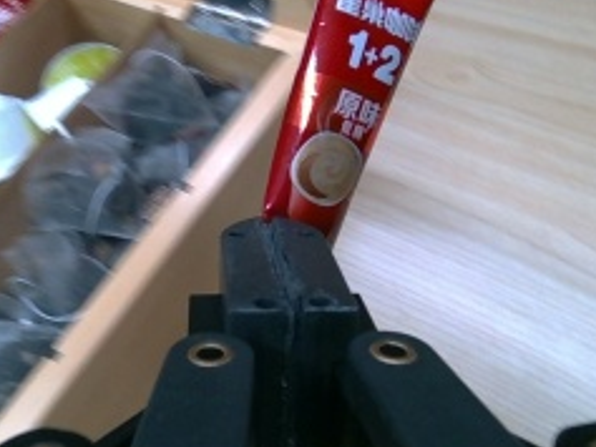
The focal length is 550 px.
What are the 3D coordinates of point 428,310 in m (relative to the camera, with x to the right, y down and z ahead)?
(0.052, 0.035, 0.231)

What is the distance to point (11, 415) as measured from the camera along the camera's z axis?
152mm

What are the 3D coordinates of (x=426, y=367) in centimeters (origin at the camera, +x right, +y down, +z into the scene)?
(1.6, 1.8, 7.2)

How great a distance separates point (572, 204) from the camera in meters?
0.247

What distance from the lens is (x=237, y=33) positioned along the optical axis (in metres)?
0.222

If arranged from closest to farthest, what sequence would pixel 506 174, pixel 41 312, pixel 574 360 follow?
pixel 41 312 → pixel 574 360 → pixel 506 174

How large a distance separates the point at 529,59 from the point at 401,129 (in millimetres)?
74

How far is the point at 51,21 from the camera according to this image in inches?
10.33

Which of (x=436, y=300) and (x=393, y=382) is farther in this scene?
(x=436, y=300)

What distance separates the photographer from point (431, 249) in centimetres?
24.4

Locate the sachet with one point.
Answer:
[350,84]

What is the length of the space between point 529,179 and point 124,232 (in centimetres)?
17.6

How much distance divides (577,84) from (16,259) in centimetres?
26.5

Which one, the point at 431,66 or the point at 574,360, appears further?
the point at 431,66

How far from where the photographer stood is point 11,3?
0.285 metres

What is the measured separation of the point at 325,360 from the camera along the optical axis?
8.1cm

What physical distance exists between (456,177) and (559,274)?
59mm

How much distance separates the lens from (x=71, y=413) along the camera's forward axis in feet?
0.535
